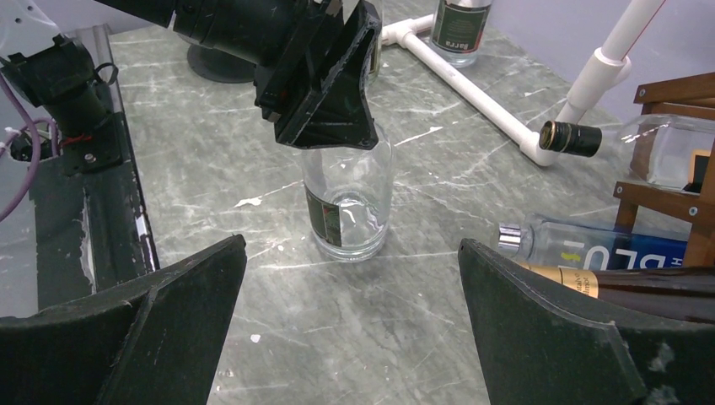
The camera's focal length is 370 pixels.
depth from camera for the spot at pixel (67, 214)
455 millimeters
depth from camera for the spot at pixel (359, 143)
277 millimeters
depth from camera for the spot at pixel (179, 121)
566 millimeters
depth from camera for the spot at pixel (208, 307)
115 millimeters
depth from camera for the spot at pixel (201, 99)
596 millimeters
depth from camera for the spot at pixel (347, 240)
391 millimeters
